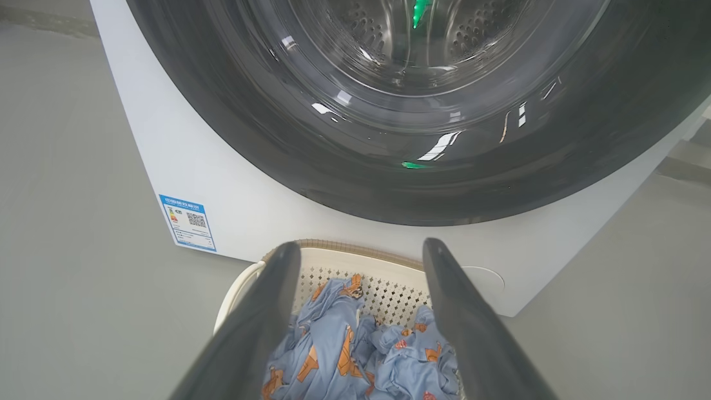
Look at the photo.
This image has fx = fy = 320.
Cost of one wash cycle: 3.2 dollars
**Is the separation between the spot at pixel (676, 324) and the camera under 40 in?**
yes

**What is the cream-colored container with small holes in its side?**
It is a laundry basket.

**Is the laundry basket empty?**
No, it holds fabric.

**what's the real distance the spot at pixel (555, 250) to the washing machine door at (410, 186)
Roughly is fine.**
around 9 in

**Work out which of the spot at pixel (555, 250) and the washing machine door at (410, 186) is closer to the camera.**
the washing machine door at (410, 186)

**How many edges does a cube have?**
A cube has 12 edges.

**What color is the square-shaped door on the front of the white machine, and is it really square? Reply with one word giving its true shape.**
Round

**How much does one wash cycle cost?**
3.2 dollars

